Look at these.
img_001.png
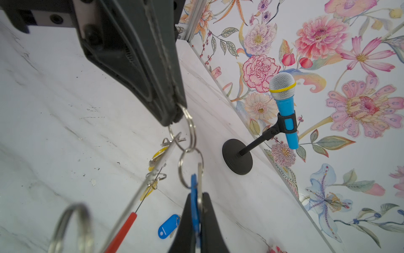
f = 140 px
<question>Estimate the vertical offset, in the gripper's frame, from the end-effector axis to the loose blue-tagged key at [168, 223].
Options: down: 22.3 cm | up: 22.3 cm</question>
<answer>down: 22.3 cm</answer>
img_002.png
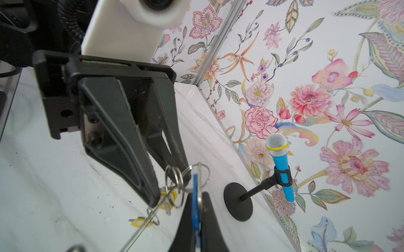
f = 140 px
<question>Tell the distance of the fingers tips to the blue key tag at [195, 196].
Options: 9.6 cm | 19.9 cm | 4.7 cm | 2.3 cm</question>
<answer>2.3 cm</answer>
